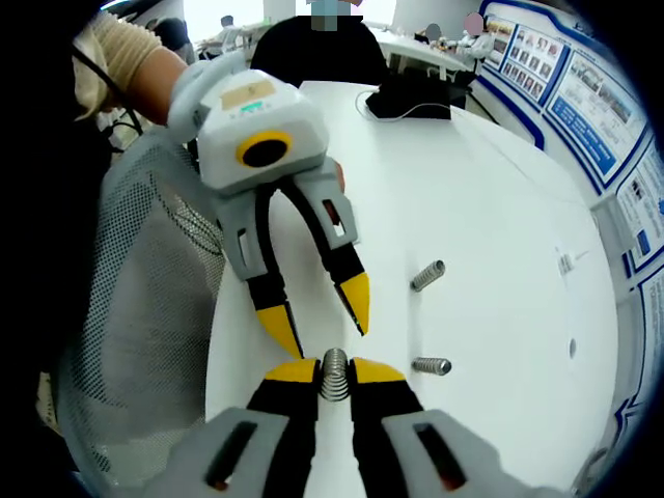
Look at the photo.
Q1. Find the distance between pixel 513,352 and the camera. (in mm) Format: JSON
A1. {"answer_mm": 200}

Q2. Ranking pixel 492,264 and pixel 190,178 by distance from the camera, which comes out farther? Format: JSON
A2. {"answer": "pixel 492,264"}

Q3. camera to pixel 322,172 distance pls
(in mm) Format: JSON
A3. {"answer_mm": 139}

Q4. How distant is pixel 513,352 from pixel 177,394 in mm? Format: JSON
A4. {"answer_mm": 427}

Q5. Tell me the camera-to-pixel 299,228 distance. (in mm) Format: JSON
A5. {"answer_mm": 254}

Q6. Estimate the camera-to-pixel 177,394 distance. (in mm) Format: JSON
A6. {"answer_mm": 168}

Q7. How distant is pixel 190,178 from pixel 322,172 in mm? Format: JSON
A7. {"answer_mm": 163}

